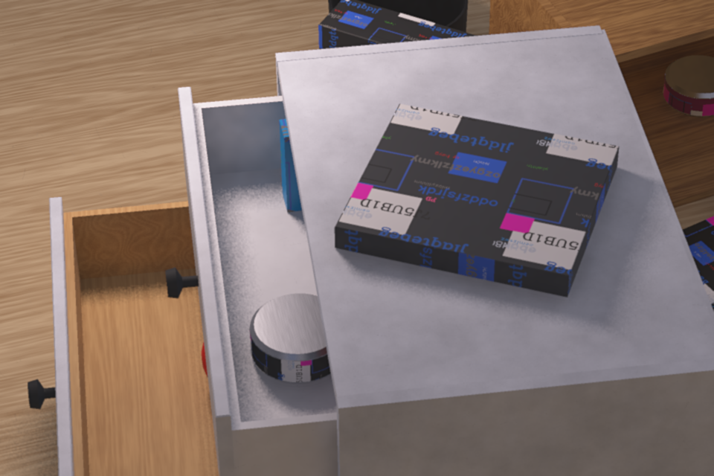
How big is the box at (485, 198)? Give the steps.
Physical span ~ 20.5 cm
Edge pixels: (363, 172), (595, 222)
Span in the image = sqrt((595 - 363)**2 + (222 - 172)**2) = 237 px
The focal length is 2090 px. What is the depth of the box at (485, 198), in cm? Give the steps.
Depth = focal length * physical span / span in the image = 2090 * 20.5 / 237 = 180.8 cm
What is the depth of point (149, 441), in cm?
191.7
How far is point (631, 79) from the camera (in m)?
2.54
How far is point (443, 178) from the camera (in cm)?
179.4
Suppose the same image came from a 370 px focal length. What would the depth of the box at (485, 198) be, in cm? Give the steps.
Depth = focal length * physical span / span in the image = 370 * 20.5 / 237 = 32.0 cm
